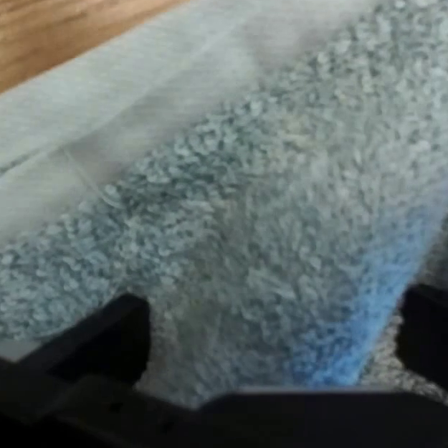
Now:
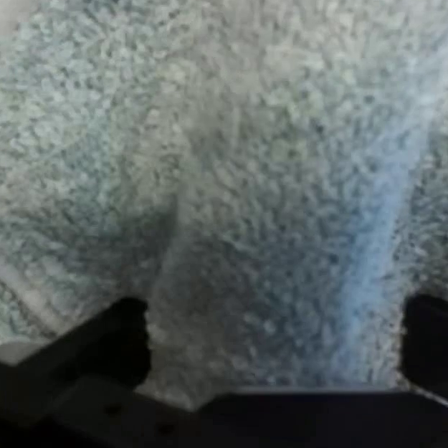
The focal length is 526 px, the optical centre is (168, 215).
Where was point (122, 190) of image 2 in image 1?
out of view
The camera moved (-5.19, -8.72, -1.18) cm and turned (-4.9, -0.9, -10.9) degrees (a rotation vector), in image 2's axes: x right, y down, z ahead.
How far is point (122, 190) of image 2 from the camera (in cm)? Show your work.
In image 1: out of view, so can't triangulate
Estimated depth ≈ 13.2 cm
